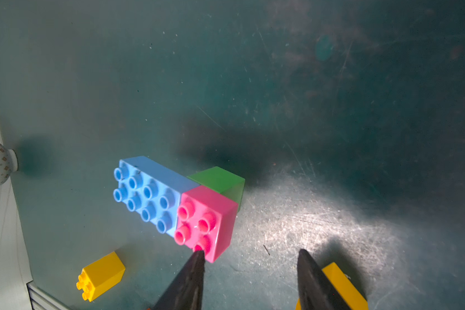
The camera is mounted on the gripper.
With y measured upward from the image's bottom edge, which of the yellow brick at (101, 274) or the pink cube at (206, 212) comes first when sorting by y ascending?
the yellow brick
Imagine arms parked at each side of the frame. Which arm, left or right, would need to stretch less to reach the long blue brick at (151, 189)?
left
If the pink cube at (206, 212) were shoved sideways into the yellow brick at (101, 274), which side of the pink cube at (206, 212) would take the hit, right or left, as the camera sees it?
left
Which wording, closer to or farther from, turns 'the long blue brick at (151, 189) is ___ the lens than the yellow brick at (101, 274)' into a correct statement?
closer to
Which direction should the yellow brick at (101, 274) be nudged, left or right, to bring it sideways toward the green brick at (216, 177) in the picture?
right
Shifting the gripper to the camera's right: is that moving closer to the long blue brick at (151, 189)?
no
